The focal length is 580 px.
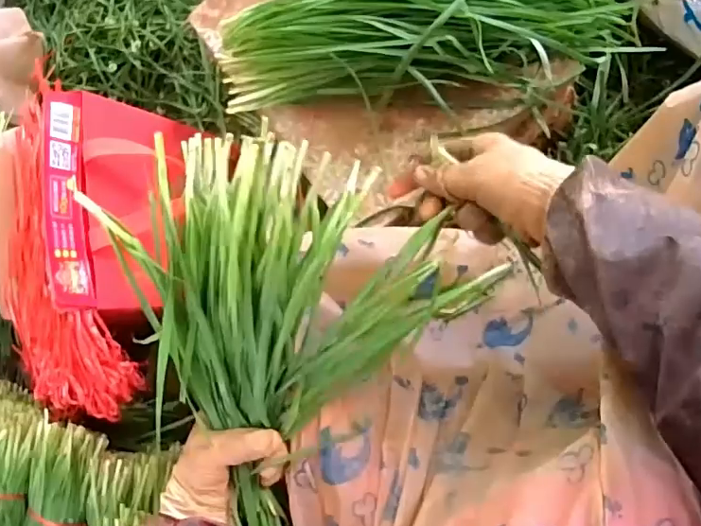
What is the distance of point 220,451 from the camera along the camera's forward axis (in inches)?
16.35

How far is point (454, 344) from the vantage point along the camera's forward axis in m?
0.56

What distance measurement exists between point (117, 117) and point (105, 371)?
1.104 feet

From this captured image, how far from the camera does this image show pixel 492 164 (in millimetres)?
395

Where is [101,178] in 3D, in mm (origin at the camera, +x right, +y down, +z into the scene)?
(-297, -106, 647)

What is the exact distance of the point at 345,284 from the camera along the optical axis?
50.3 cm

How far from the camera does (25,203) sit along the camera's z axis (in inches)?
25.41

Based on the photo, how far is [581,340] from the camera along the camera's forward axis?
1.560ft

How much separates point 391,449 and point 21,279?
50.4 cm

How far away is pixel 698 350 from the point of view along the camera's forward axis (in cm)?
26.8

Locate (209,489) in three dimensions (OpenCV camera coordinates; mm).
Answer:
(-111, 176, 421)

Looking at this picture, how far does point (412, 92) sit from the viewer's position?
620mm

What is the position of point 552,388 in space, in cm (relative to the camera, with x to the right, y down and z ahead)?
(16.5, 10.0, 44.5)

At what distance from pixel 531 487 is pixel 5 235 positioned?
650 millimetres

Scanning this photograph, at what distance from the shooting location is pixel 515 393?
0.45 metres
